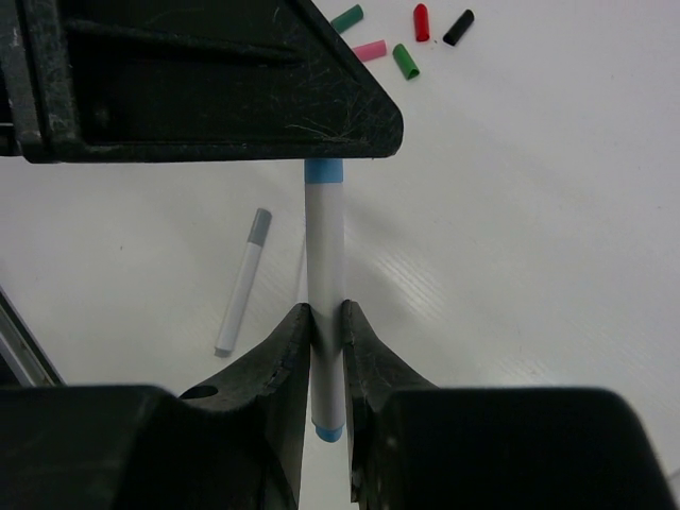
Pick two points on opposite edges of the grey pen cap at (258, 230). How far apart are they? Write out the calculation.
Actual span ≈ 3.0 cm
Edges: (254, 244), (266, 209)
Apparent span = √((266 - 254)² + (244 - 209)²) = 37 px
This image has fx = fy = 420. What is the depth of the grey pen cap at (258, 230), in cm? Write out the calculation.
Distance from the camera = focal length · actual span / apparent span = 420 · 3.0 / 37 = 34.1 cm
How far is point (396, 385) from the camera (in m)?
0.077
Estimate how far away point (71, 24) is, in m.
0.075
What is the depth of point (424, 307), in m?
0.310
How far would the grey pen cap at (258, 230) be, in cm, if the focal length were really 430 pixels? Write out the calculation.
Distance from the camera = focal length · actual span / apparent span = 430 · 3.0 / 37 = 34.9 cm
